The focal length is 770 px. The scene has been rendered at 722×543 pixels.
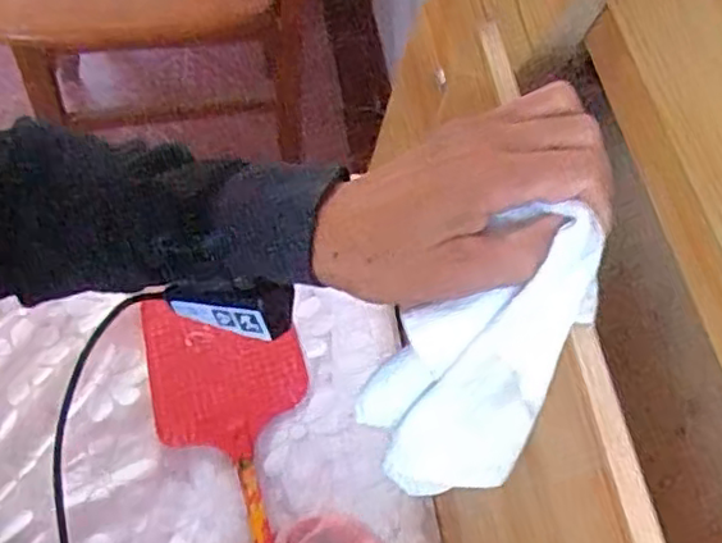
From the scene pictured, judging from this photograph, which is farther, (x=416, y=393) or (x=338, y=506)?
(x=338, y=506)

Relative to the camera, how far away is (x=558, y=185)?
0.321 m

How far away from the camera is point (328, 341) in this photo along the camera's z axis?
62.3cm

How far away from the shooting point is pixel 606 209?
33.2 cm

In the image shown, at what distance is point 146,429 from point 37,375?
110 millimetres

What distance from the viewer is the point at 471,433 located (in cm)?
35.2

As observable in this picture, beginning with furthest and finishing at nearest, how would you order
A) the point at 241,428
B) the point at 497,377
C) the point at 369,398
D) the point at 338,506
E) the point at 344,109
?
the point at 344,109 > the point at 241,428 > the point at 338,506 > the point at 369,398 > the point at 497,377

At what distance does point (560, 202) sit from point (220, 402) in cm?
37.6

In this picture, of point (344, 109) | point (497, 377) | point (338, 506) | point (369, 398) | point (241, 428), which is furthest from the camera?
point (344, 109)

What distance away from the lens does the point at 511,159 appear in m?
0.323

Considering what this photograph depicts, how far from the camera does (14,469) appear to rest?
0.592 metres

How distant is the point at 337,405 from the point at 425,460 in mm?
238

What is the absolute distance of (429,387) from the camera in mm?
362

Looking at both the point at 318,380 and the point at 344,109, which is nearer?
the point at 318,380

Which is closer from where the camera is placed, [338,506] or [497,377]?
[497,377]

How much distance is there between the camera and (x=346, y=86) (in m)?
1.527

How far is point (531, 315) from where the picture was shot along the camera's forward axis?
326 mm

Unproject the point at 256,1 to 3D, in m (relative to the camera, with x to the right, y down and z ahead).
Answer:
(-0.141, -0.365, 1.041)

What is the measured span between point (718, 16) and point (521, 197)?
0.467 ft

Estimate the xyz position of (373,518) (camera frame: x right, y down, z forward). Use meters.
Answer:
(0.008, 0.171, 0.533)

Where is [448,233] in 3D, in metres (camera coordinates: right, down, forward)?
(0.038, -0.016, 0.330)

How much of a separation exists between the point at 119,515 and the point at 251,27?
704mm

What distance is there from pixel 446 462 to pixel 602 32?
0.894 feet
